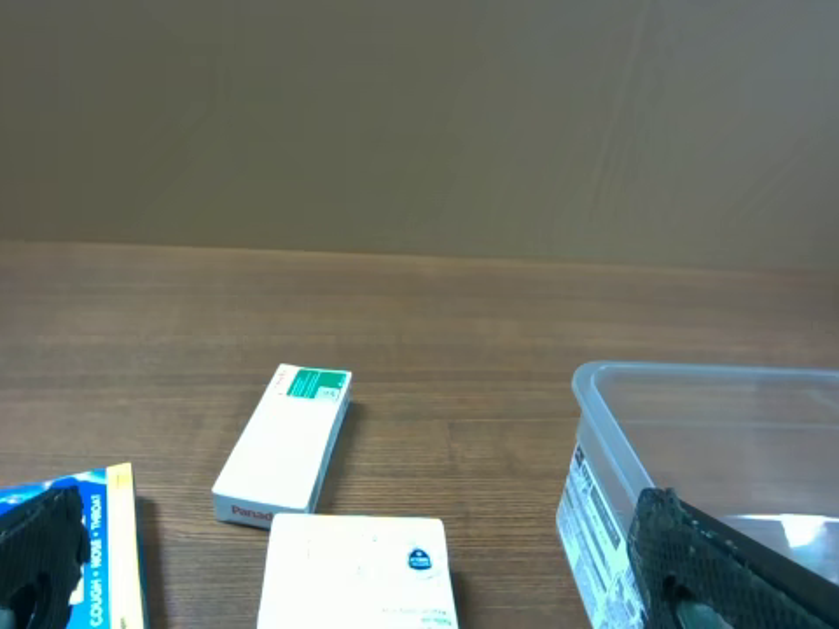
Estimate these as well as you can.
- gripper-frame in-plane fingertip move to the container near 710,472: 7 inches to the right, 5 inches down.
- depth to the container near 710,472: 12 inches.
